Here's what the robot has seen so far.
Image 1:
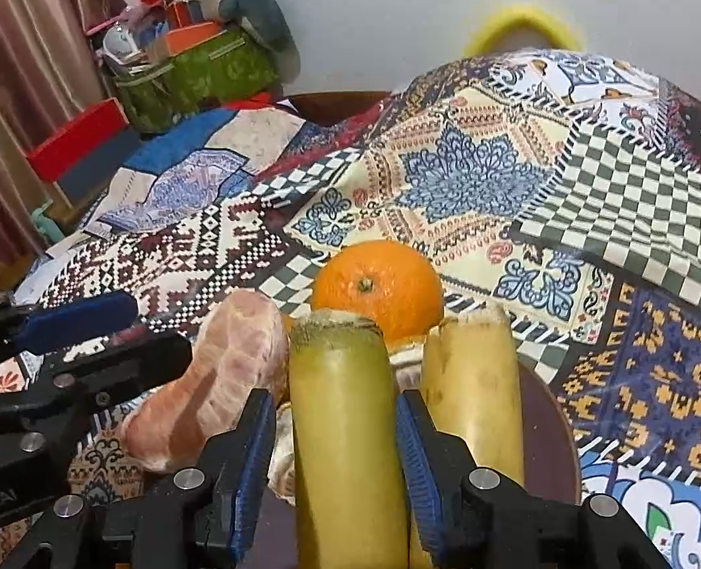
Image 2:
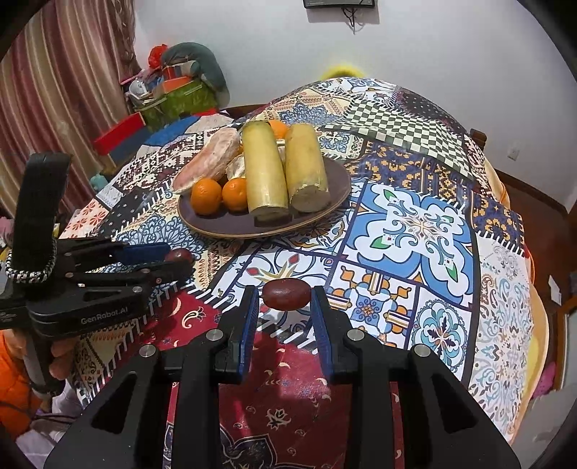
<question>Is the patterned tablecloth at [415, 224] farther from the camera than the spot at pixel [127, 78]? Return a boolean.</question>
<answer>false</answer>
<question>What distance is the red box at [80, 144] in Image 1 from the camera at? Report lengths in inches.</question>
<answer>32.7 inches</answer>
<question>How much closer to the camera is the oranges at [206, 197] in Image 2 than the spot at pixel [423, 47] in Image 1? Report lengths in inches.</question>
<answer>38.8 inches</answer>
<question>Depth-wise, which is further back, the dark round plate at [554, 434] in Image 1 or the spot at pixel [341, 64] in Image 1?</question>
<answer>the spot at pixel [341, 64] in Image 1</answer>
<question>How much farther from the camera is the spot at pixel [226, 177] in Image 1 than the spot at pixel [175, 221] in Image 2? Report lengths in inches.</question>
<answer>21.7 inches</answer>
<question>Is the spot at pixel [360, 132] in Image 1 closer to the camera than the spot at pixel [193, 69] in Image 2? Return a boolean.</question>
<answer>true</answer>
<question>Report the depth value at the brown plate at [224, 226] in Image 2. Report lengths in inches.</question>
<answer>8.1 inches</answer>
